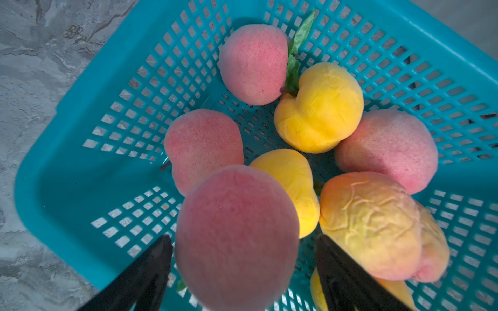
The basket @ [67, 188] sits 12.2cm from the camera.
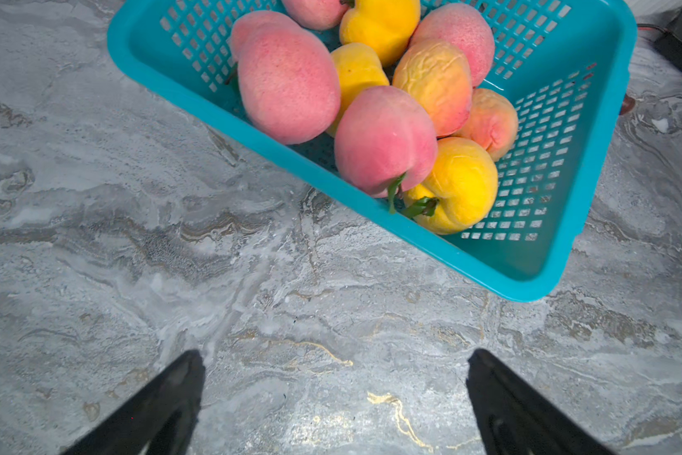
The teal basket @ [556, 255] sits 18.7cm from the camera.
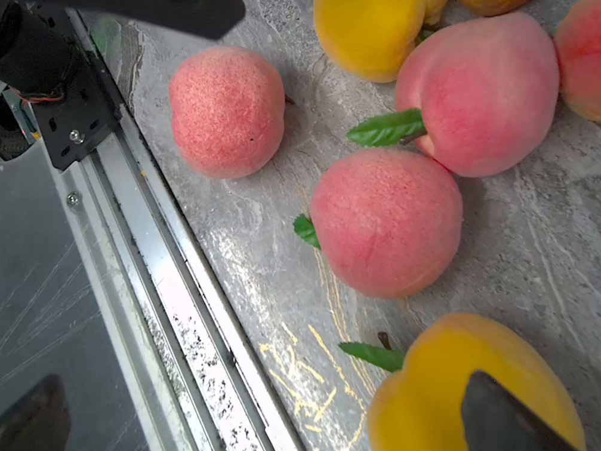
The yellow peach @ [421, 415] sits 15.4cm from the camera.
